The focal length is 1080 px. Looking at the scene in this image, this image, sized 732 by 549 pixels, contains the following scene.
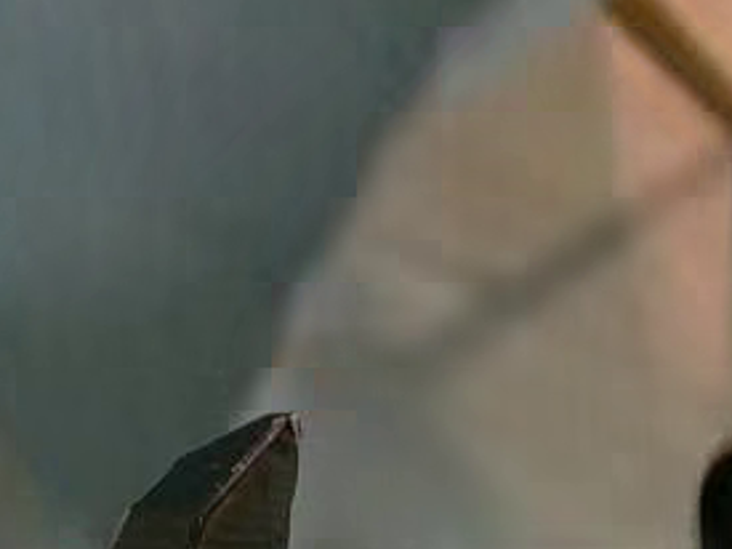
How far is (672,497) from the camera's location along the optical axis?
622 mm

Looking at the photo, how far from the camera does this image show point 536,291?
67.5cm

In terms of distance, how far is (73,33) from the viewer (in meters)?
0.229

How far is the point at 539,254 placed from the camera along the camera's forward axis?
67.8 centimetres

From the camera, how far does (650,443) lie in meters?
0.632

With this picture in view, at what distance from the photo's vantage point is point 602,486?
640 millimetres
